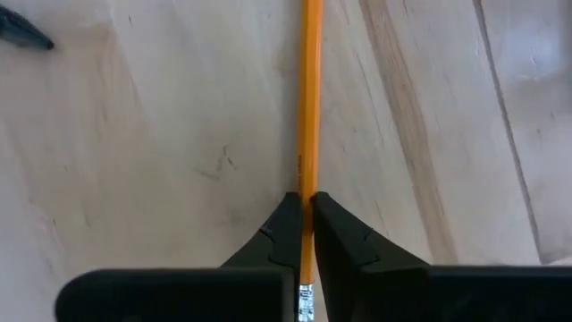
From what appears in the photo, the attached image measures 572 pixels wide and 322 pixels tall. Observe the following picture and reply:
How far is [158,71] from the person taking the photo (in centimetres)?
9.4

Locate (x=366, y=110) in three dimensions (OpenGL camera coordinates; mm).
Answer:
(28, 17, -101)

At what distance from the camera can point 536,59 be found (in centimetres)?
10.5

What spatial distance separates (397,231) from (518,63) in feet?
0.247

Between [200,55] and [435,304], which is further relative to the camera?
[200,55]

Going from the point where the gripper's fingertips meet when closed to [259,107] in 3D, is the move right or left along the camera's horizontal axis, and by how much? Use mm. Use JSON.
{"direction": "left", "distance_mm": 19}

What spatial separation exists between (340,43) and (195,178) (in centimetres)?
6.7

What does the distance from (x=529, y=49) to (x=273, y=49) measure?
93 mm

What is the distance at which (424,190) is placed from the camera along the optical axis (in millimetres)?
106

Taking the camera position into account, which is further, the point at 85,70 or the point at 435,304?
the point at 85,70

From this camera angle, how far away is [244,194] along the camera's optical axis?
0.100 m

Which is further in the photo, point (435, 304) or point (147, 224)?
point (147, 224)

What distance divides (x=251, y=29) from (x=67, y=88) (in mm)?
62

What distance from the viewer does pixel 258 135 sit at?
99 millimetres

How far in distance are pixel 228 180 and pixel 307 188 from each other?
27 mm

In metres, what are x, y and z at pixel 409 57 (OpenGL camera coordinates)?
(0.043, 0.036, -0.101)

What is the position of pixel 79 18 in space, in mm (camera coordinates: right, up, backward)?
(-65, 45, -90)

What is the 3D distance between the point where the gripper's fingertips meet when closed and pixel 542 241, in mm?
90

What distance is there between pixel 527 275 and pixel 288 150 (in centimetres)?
7.3

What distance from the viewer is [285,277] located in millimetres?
37

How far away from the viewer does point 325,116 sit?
0.329ft

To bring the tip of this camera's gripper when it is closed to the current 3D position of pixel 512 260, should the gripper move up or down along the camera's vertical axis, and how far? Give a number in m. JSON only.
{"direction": "down", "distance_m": 0.020}

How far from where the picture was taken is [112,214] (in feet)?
0.316

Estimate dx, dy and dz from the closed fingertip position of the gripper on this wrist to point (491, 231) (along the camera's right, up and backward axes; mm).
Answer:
(68, -8, -1)

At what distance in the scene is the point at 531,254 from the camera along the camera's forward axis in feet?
0.368
